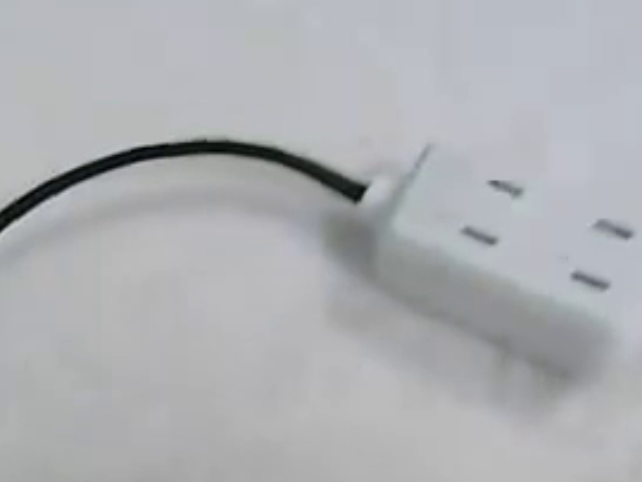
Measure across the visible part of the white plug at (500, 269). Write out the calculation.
Actual size ≈ 2.7 cm
Edge pixels: (474, 326), (540, 184)
Size in the image = sqrt((540 - 474)^2 + (326 - 184)^2) = 157 px
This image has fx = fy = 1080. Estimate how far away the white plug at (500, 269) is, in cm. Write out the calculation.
Distance from the camera = focal length * actual size / size in the image = 1080 * 2.7 / 157 = 18.6 cm
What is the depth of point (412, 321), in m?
0.197
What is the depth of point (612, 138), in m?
0.205
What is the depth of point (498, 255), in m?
0.185
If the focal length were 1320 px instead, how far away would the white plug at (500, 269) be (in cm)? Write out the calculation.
Distance from the camera = focal length * actual size / size in the image = 1320 * 2.7 / 157 = 22.7 cm
